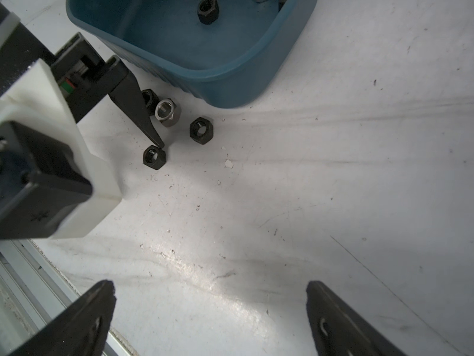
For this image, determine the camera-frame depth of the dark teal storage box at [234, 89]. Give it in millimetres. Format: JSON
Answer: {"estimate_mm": 156}
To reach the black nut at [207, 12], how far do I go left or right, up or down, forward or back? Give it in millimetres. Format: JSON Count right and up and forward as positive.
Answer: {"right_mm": -5, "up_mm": 142, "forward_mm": 204}
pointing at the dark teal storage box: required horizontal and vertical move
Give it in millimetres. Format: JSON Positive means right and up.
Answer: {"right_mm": 18, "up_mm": 77}
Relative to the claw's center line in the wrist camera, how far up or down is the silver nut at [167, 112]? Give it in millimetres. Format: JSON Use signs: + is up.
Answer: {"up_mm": 52}
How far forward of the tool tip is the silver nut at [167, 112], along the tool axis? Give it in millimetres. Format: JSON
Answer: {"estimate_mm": 158}
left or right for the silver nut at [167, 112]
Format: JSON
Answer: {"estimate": "left"}
